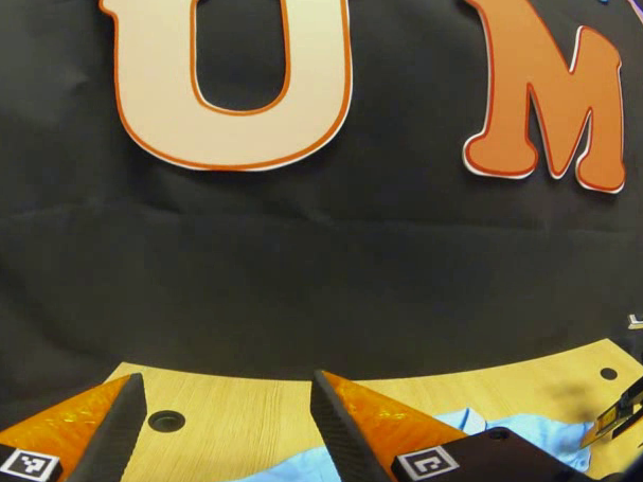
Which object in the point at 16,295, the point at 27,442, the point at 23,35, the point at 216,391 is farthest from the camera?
the point at 216,391

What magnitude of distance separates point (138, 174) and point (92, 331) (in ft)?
0.948

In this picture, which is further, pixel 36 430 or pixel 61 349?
pixel 61 349

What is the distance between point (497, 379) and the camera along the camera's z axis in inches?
21.04

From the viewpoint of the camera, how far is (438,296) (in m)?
0.470

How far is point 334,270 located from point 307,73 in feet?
0.883

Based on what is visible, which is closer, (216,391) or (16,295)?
(16,295)

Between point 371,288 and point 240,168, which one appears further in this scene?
point 371,288

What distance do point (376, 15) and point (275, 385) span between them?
1.964 feet

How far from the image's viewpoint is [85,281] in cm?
38.4

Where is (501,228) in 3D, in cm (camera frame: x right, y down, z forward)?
(26.1, -1.8, 43.5)

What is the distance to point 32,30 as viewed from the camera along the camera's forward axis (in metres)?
0.234

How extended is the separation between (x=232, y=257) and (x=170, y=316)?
0.144 metres

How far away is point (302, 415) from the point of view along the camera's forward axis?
43.6cm

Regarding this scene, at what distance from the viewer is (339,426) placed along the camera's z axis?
0.357 feet

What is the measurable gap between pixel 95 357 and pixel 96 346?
0.029 meters

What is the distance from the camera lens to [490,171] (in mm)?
390

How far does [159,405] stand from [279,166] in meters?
0.412

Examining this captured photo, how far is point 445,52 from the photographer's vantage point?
0.331 m

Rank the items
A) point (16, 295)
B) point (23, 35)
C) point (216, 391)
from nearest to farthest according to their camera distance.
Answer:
1. point (23, 35)
2. point (16, 295)
3. point (216, 391)

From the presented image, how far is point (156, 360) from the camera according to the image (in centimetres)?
46.4

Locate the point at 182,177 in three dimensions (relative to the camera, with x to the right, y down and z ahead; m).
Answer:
(-0.159, -0.085, 0.363)

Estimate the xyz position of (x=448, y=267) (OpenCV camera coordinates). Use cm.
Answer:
(18.1, 4.1, 45.2)
